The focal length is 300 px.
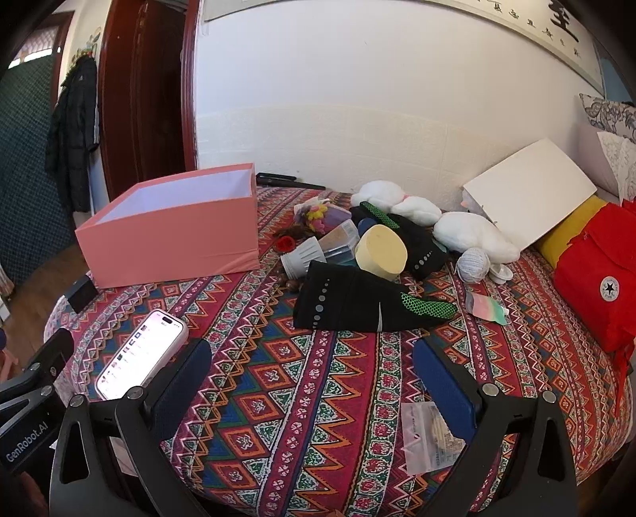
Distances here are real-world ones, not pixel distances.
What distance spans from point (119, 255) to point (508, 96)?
1.049 m

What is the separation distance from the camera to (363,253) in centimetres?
40.2

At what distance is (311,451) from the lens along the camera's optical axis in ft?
0.756

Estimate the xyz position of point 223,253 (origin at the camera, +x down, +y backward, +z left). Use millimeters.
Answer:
(-34, -423, 152)

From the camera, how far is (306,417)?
26.2 cm

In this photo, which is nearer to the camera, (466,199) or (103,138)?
(466,199)

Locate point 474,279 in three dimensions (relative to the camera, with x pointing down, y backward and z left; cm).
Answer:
(0.6, -46.1, -25.8)

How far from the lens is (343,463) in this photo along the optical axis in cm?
22.1

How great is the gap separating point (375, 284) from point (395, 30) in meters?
0.788

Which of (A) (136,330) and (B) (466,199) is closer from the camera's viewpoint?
(A) (136,330)

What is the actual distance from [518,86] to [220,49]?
97.8cm

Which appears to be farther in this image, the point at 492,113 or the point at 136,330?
the point at 492,113

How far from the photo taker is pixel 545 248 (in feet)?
2.024

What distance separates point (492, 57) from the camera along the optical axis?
579 millimetres

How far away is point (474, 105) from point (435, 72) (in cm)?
15.4

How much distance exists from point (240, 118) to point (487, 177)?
33.22 inches

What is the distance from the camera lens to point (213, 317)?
1.226 feet

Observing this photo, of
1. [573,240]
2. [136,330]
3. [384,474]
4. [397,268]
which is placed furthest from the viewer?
[573,240]

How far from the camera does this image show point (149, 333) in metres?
0.314

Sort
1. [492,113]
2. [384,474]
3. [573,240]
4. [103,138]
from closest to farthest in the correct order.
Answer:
[384,474]
[573,240]
[492,113]
[103,138]

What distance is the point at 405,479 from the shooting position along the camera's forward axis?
205 mm

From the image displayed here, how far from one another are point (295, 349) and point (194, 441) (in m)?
0.158

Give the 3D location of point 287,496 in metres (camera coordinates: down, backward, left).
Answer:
(0.183, -0.191, 0.031)
